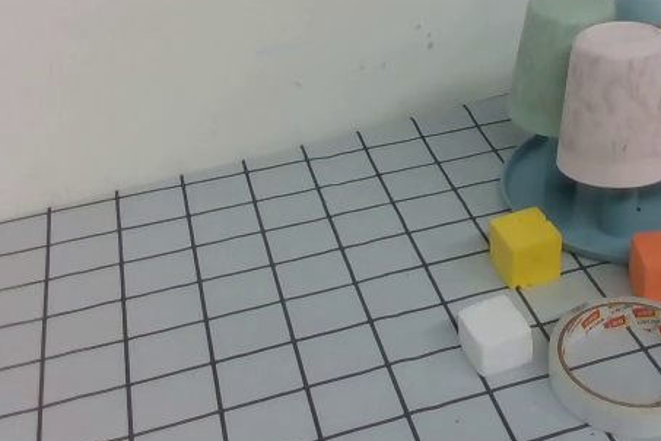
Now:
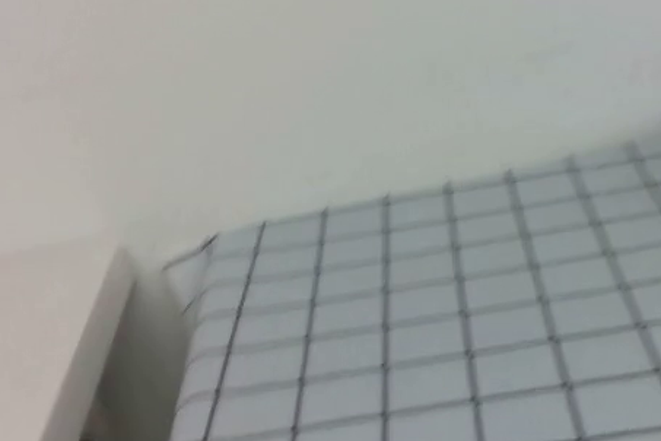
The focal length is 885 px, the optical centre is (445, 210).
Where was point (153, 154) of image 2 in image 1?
out of view
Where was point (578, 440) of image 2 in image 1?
[319, 440]
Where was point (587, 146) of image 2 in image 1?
[318, 133]
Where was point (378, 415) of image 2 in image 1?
[126, 436]
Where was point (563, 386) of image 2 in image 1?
[304, 387]
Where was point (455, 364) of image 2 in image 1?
[201, 373]
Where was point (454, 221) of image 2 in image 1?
[191, 216]
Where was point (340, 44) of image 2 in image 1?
[56, 40]
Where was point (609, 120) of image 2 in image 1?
[338, 109]
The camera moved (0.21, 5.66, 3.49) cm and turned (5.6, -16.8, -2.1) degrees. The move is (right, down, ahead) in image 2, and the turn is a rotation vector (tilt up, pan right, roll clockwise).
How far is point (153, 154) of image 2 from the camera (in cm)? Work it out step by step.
Match in image 1: out of view, so can't triangulate
Estimated depth: about 62.1 cm
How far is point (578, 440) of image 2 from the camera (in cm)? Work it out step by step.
Match in image 1: (319, 440)
Lens distortion: small
Without the rotation = (319, 440) rotated by (-5.6, 16.8, 2.1) degrees = (570, 535)
Shift in y = 535 - 440 = 95 px
Pixels from centre = 535 - 210 = 325 px
Depth = (focal length * move down - pixels from centre * move ahead) / shift = (885 * 5.66 - 325 * 3.49) / 95 = (5009.1 - 1134.25) / 95 = 3874.85 / 95 = 40.8 cm
